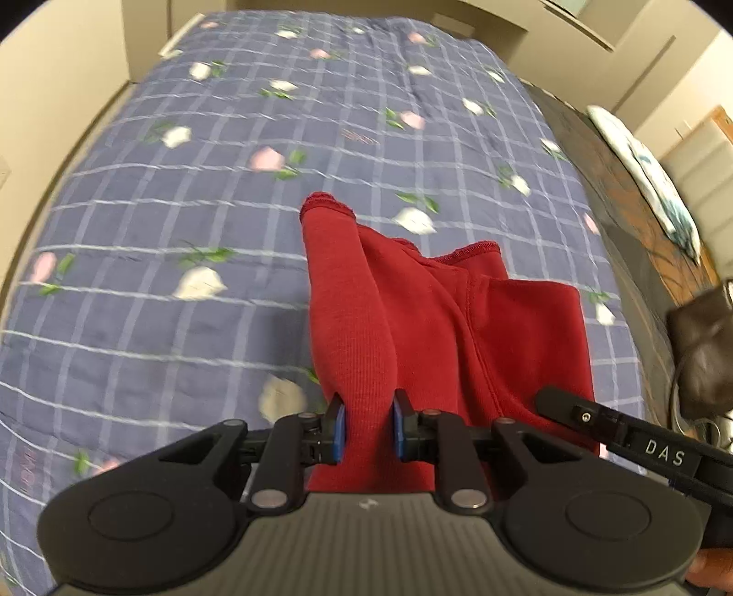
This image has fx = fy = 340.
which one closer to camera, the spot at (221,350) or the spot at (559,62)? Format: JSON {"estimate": "spot at (221,350)"}
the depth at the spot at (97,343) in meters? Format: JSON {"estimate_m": 0.279}
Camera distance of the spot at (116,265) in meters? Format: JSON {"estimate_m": 0.317}
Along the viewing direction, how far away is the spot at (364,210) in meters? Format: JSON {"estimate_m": 0.439}
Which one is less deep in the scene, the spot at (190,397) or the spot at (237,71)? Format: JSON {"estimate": "spot at (190,397)"}
